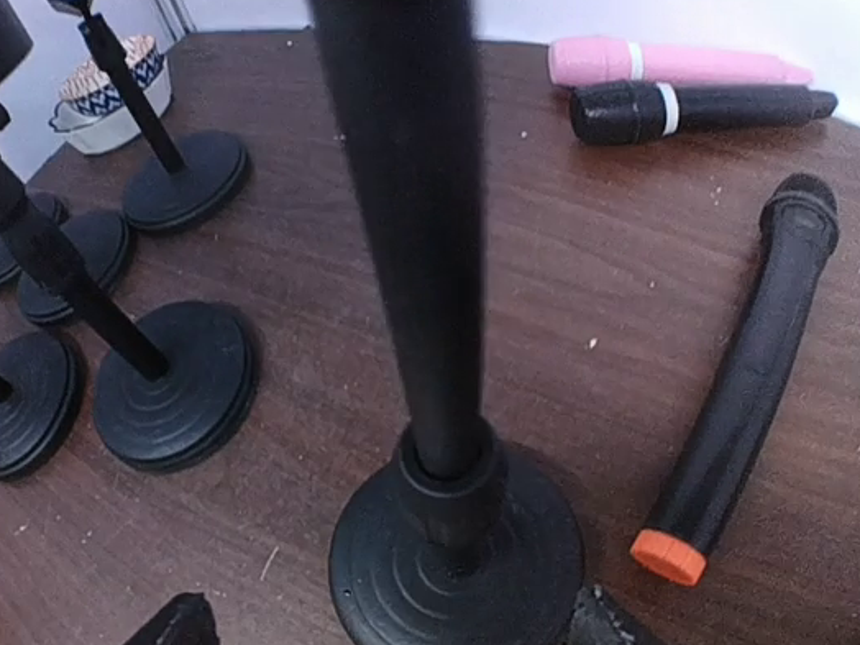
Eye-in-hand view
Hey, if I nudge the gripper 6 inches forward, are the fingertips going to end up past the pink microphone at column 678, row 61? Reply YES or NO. NO
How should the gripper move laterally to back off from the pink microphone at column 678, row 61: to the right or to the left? left
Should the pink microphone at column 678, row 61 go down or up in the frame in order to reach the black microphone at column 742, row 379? down
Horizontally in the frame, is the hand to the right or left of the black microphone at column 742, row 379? left
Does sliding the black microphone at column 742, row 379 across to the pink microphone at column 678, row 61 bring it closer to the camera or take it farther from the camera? farther
